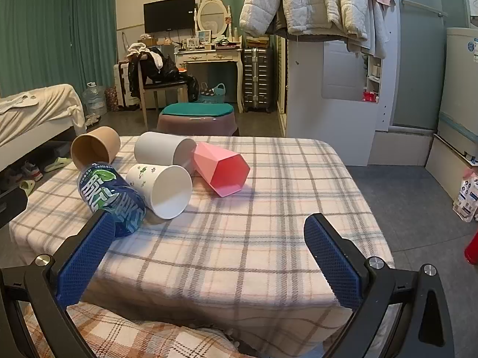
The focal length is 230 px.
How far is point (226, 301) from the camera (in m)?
0.185
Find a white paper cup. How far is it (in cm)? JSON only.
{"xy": [164, 188], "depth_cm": 28.7}
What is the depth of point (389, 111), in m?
1.147
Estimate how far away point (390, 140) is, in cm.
120.9
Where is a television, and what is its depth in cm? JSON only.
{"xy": [168, 15], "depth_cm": 260.0}
